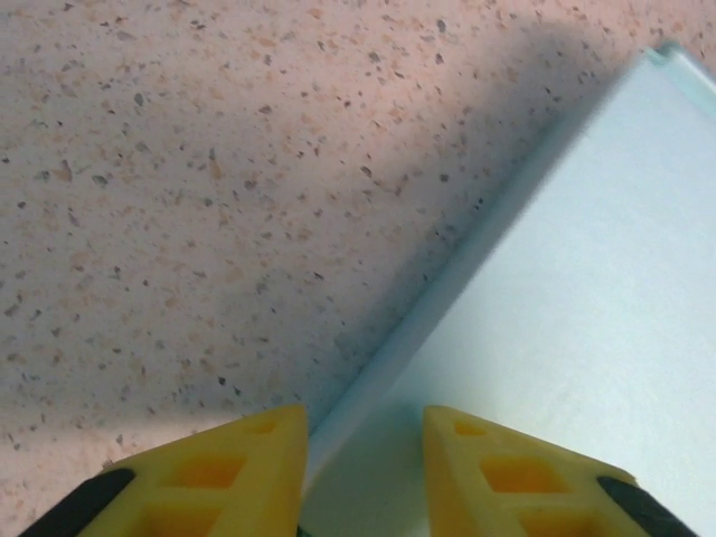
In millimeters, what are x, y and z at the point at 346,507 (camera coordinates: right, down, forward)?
(-3, 52, 94)

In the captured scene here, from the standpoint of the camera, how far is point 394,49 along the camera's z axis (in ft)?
0.47

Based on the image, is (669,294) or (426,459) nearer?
(426,459)

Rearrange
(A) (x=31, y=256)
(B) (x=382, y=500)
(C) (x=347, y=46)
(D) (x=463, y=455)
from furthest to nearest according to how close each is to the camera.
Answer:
(C) (x=347, y=46)
(A) (x=31, y=256)
(B) (x=382, y=500)
(D) (x=463, y=455)

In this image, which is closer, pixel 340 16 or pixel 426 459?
pixel 426 459

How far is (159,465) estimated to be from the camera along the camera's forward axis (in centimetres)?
6.5

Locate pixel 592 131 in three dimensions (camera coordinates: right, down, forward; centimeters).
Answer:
(5.9, -3.4, 10.9)

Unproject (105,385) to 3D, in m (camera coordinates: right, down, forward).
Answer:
(-0.069, 0.032, 0.119)

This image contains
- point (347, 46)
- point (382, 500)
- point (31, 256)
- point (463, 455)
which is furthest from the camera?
point (347, 46)

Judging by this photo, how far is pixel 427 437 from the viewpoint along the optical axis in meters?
0.08

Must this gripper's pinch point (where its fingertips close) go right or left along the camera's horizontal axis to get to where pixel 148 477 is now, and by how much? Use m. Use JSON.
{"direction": "left", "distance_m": 0.031}

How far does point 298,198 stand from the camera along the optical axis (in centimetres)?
13.2

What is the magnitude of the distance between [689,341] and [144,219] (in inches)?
5.91

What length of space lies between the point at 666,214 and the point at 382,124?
83mm

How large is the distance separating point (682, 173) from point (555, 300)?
0.05m

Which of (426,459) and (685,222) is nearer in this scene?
(426,459)

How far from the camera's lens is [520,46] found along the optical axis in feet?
0.49

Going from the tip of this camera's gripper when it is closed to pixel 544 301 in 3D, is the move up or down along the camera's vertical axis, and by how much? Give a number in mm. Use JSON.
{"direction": "up", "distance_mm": 26}

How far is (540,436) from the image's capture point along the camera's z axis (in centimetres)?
10.2

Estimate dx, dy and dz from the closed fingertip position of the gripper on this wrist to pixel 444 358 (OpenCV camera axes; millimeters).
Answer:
(18, -14, 6)

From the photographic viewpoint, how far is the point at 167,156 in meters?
0.13

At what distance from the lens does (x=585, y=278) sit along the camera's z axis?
0.11 m

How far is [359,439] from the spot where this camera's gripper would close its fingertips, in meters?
0.004

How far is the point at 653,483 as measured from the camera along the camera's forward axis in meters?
0.11

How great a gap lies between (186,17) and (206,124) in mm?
34

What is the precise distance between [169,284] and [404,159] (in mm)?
81

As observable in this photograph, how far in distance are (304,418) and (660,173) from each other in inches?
4.19
